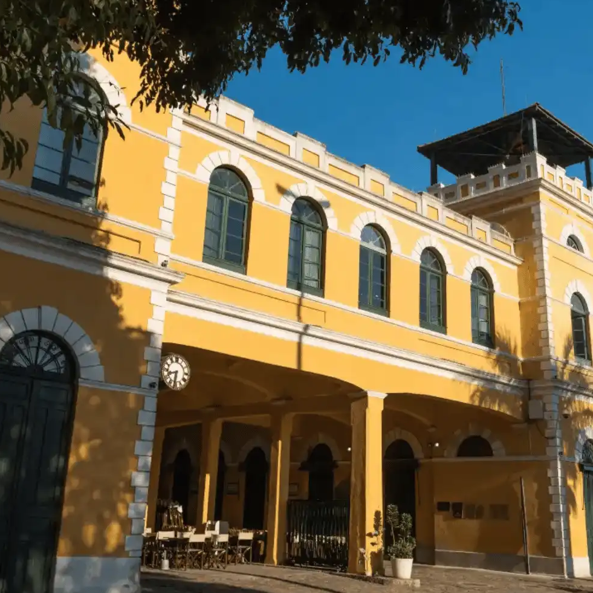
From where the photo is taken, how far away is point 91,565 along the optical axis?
946 centimetres

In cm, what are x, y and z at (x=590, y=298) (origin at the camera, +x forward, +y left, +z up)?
(2067, -827, -5)

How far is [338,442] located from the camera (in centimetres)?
2013

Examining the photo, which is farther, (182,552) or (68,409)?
(182,552)

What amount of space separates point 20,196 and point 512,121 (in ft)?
49.1

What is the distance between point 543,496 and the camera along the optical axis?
17534mm

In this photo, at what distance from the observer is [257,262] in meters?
13.5

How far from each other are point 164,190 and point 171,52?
3583 mm

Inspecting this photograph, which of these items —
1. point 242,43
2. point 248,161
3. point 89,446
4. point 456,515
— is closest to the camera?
point 242,43

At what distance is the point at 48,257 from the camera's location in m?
9.77

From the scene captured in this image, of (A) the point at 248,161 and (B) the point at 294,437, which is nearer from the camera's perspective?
(A) the point at 248,161

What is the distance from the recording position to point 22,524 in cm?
914

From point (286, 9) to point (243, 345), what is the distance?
6181mm

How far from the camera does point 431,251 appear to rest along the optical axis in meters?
17.3

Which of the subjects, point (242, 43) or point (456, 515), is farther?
point (456, 515)

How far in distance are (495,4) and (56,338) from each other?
266 inches

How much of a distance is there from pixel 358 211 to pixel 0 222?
26.7ft

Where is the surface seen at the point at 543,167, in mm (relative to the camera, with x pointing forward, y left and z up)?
(19890, -6716, 3498)

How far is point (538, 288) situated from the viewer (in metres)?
19.1

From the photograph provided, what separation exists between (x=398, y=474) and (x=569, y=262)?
24.5 feet

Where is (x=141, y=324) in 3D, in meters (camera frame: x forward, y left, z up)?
(10.60, 2.25, -0.40)

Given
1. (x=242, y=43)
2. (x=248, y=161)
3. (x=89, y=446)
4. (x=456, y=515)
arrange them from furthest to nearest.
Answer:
(x=456, y=515) → (x=248, y=161) → (x=89, y=446) → (x=242, y=43)

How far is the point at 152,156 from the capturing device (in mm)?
11355
